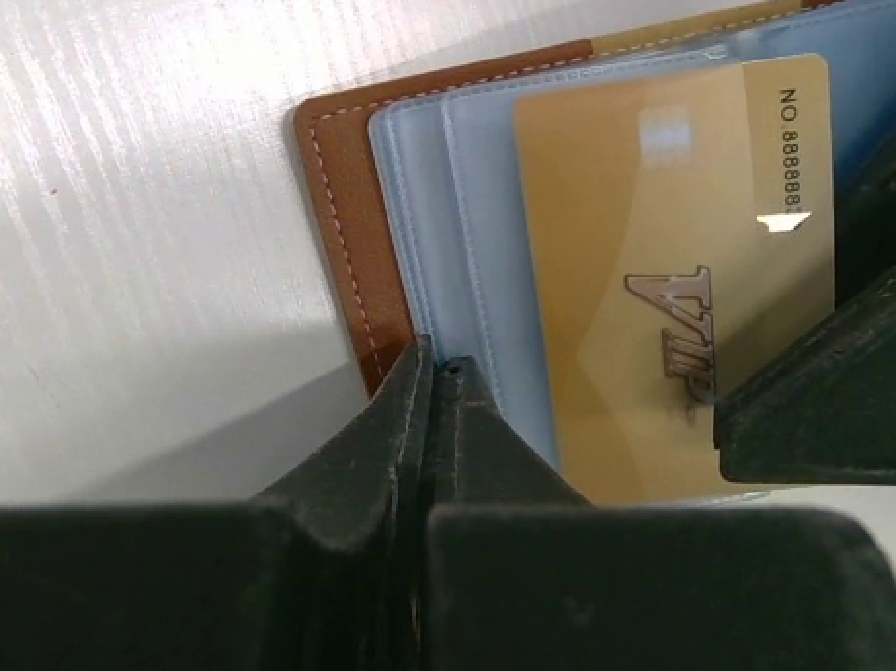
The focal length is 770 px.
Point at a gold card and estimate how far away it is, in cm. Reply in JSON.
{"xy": [678, 192], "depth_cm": 13.5}
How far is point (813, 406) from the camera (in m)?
0.122
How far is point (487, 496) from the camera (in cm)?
8.0
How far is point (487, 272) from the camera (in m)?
0.144
